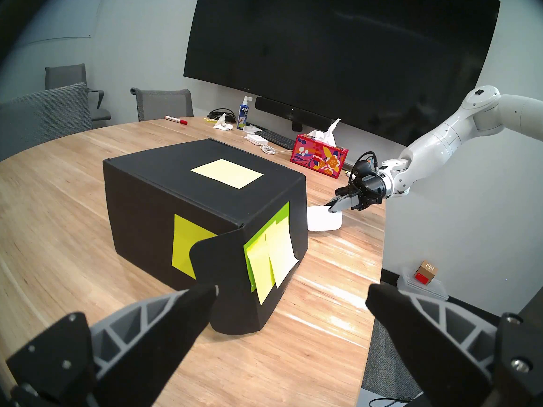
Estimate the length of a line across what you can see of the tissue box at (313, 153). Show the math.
Actual size ≈ 22.4 cm
Endpoints: (294, 147), (343, 164)
Size in pixels = √((343 − 294)² + (164 − 147)²) = 52 px
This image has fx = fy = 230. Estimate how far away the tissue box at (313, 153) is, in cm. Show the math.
Depth = focal length × actual size / size in pixels = 230 × 22.4 / 52 = 99.1 cm
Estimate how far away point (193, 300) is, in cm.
8.8
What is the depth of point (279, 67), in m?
1.173
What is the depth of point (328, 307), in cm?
37.1
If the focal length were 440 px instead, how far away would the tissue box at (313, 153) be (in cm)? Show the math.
Depth = focal length × actual size / size in pixels = 440 × 22.4 / 52 = 189.5 cm
